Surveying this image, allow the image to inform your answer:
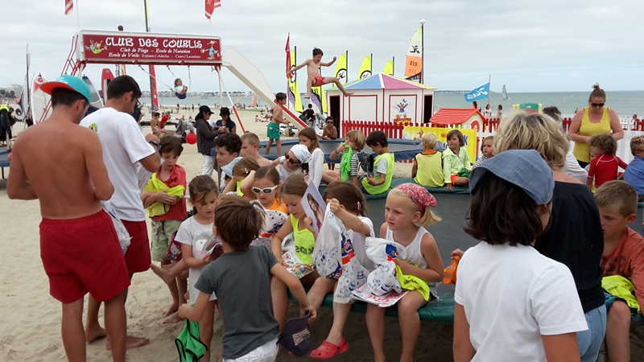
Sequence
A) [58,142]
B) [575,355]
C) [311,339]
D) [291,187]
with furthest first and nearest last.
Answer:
[311,339]
[291,187]
[58,142]
[575,355]

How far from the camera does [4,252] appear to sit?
573 cm

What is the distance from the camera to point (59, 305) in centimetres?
421

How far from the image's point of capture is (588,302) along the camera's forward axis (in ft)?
5.99

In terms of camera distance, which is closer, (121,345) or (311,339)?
(121,345)

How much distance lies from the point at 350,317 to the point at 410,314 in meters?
1.32

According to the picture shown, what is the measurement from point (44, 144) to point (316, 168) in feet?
8.82

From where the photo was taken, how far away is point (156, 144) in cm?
496

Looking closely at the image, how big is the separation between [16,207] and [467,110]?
10029 millimetres

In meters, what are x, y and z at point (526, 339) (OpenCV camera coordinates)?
(0.57, 0.44, 1.30)

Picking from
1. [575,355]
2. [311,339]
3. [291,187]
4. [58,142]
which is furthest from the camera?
[311,339]

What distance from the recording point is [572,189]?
1721mm

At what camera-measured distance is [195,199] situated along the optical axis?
324 centimetres

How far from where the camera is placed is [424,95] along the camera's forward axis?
15.6 metres

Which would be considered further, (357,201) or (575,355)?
(357,201)

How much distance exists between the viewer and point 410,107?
15430mm

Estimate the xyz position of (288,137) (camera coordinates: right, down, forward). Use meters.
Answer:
(-1.53, -2.01, 21.41)

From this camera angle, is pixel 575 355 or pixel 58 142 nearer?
pixel 575 355

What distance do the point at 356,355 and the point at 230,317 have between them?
1.29m

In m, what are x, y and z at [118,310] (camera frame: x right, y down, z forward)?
(-1.24, 0.79, 2.84)

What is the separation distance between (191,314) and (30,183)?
122 cm

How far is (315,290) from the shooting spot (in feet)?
9.52

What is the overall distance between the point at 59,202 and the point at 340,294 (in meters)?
1.65
